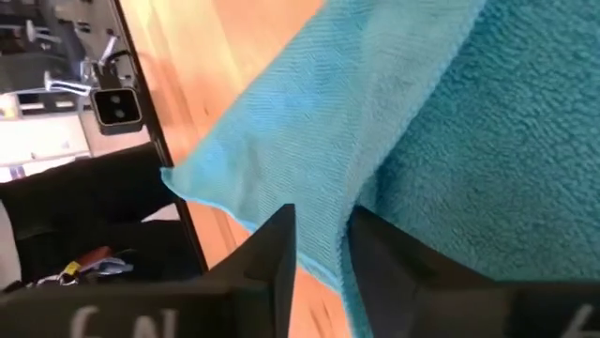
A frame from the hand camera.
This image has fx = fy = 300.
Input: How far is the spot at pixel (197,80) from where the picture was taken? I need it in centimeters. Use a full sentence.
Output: The camera is separated from the spot at pixel (197,80) by 25.3 centimeters.
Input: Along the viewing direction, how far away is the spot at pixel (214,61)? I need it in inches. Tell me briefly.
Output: The spot at pixel (214,61) sits 8.8 inches from the camera.
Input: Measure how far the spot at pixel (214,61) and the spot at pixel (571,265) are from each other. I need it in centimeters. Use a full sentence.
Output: The distance of the spot at pixel (214,61) from the spot at pixel (571,265) is about 22.4 centimeters.
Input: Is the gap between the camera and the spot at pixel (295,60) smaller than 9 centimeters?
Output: Nope.
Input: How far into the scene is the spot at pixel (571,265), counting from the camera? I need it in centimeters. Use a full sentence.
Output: Measured from the camera, the spot at pixel (571,265) is 8.1 centimeters away.
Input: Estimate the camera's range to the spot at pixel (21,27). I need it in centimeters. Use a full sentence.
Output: The distance from the camera to the spot at pixel (21,27) is 317.7 centimeters.
